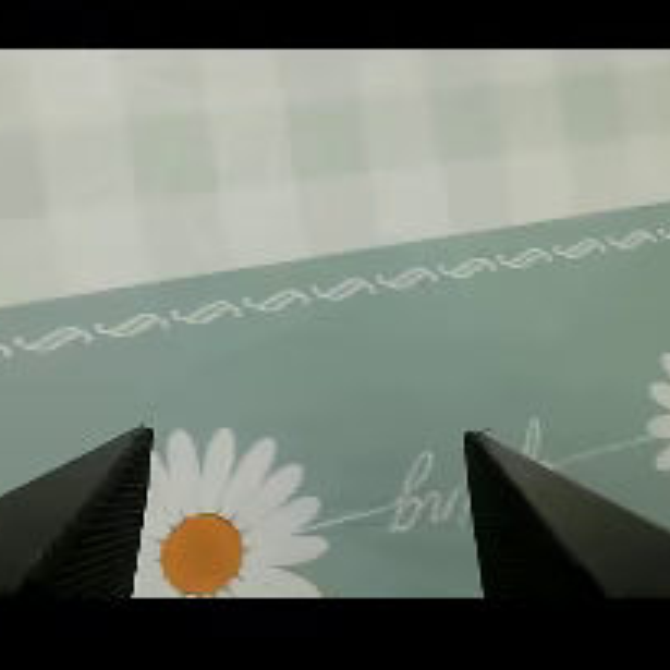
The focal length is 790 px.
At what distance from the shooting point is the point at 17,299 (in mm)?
345

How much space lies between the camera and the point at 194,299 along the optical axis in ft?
1.21

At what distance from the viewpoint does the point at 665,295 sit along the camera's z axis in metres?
0.45

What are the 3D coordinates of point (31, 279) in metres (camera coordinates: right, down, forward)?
(-0.135, -0.025, 0.347)

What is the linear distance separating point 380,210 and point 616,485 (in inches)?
7.95

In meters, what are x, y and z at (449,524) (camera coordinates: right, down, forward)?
(0.059, 0.098, 0.406)

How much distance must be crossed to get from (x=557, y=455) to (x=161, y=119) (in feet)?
0.88

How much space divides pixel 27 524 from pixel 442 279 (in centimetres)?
34.0

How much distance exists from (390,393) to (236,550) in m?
0.11

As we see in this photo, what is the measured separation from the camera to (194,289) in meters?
0.37

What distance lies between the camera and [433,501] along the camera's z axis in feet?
1.32

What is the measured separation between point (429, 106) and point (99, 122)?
6.56 inches

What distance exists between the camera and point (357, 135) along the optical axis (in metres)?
0.40

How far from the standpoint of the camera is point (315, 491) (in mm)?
384

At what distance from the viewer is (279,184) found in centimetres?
38.3

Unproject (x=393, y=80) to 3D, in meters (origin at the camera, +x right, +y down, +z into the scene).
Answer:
(0.030, -0.131, 0.403)

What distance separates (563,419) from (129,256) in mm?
244

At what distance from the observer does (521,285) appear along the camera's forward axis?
0.42m
